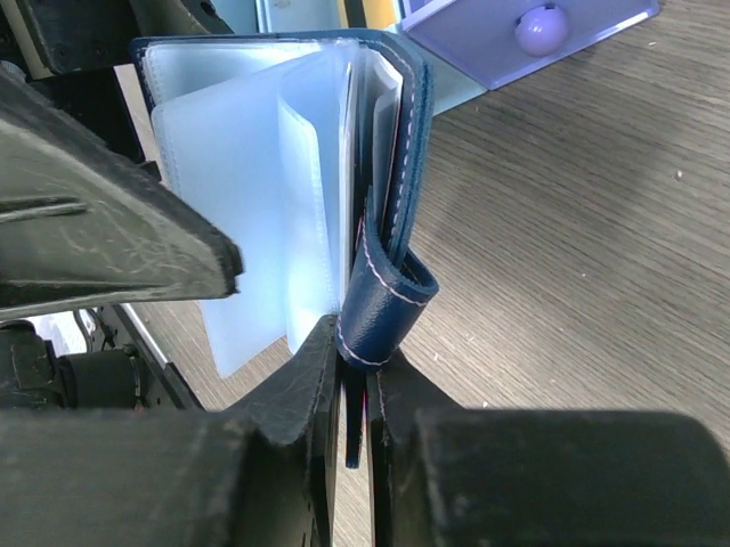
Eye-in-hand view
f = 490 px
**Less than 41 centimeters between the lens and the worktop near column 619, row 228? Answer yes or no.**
yes

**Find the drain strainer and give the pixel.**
No drain strainer in view, so I can't say.

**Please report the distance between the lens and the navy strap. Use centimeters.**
9 centimeters

